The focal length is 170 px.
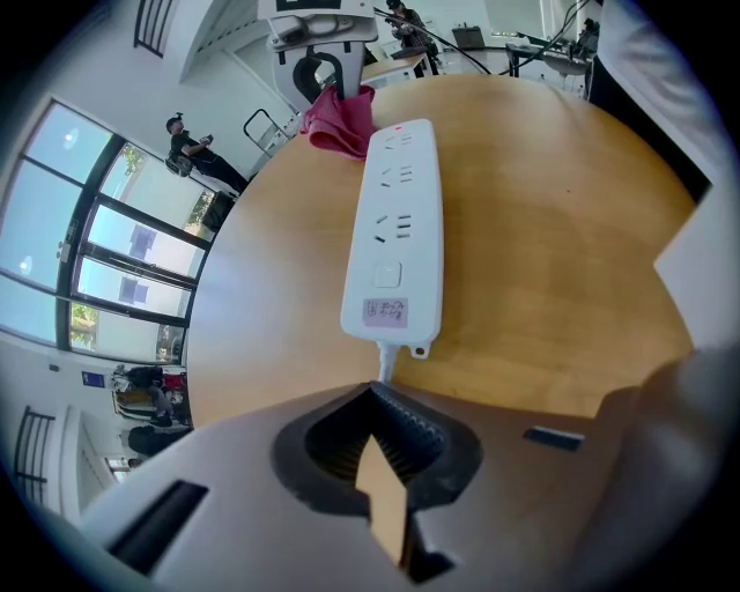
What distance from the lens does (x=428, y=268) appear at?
106 mm

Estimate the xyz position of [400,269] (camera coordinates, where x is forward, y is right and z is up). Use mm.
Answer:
(110, 20, 17)

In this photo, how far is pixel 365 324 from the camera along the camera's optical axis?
110 millimetres

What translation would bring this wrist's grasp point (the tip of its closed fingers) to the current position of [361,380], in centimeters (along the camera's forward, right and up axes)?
(1.5, -1.4, -1.0)

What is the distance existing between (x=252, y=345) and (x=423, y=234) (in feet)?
0.719

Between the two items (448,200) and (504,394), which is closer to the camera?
(504,394)

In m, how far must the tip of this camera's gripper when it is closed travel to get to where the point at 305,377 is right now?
0.076

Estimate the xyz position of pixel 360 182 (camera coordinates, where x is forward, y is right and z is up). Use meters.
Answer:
(0.176, -0.010, 0.129)

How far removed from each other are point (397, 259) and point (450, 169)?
0.371 ft

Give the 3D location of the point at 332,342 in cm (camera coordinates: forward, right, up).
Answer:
(14.3, -3.1, -3.9)

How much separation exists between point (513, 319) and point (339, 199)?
19.9cm

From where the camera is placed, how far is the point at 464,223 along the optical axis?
0.119 meters

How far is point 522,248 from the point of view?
9.7 cm

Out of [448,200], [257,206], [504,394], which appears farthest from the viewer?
[257,206]

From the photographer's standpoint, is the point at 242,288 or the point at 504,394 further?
the point at 242,288

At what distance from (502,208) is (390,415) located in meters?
0.162

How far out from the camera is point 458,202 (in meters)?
0.124

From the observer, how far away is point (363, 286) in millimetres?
114

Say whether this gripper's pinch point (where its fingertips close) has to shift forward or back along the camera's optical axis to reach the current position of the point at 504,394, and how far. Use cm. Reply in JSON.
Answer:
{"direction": "back", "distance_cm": 2.6}

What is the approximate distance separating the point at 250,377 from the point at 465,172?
0.316m

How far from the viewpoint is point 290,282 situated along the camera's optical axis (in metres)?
0.181

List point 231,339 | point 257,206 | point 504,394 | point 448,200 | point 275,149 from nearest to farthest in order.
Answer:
point 504,394 < point 448,200 < point 231,339 < point 257,206 < point 275,149

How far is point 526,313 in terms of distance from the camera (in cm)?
8.9

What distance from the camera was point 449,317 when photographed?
0.111 m

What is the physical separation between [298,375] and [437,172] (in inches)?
8.27

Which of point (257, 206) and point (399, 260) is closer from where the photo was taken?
point (399, 260)

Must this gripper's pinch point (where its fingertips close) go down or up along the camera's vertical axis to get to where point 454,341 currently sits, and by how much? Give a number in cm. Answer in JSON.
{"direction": "up", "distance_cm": 2.4}
